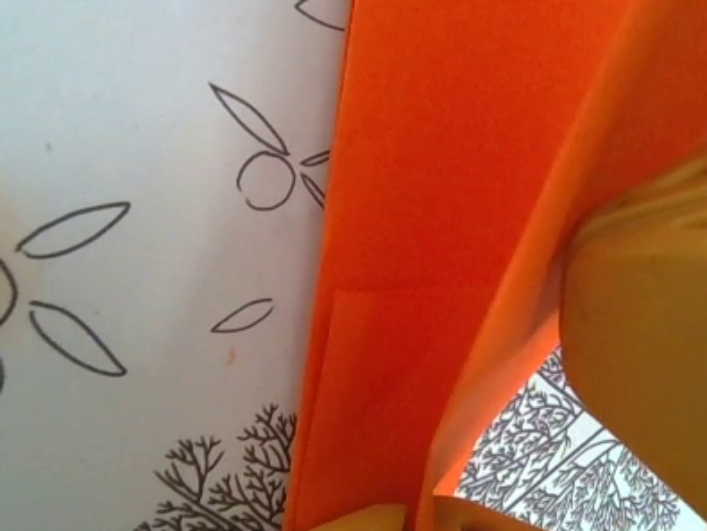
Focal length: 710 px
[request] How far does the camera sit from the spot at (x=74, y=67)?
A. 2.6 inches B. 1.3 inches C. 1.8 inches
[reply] A. 2.6 inches
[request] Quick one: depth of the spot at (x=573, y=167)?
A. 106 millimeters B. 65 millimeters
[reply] B. 65 millimeters
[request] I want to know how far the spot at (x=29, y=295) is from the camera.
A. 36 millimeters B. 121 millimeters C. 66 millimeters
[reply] C. 66 millimeters
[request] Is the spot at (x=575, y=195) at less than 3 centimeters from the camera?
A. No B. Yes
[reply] A. No
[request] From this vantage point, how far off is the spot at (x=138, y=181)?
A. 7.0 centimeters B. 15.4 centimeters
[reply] A. 7.0 centimeters
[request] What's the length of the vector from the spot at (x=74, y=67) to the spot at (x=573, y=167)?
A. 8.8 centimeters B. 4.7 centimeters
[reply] B. 4.7 centimeters
